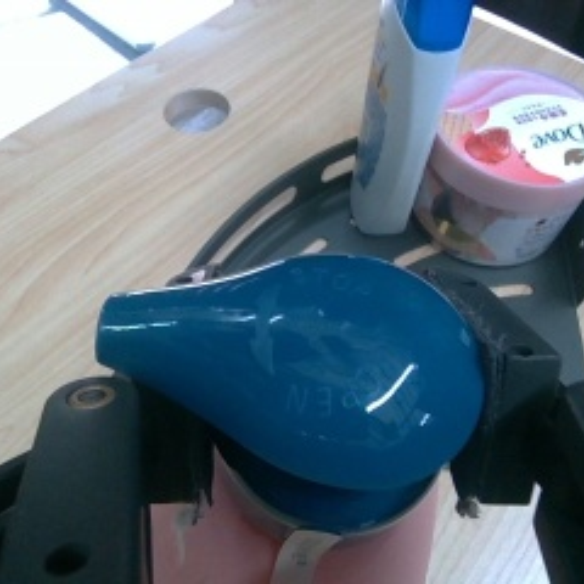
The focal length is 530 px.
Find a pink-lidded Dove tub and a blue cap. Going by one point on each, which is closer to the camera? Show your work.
Pink-lidded Dove tub: pixel (524, 142), depth ~ 27.2 cm
Blue cap: pixel (434, 40), depth ~ 21.3 cm
Compare the depths: 21.3 < 27.2
Closer: blue cap
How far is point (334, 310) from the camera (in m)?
0.08
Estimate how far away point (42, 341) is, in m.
0.29
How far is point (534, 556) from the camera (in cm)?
23.3
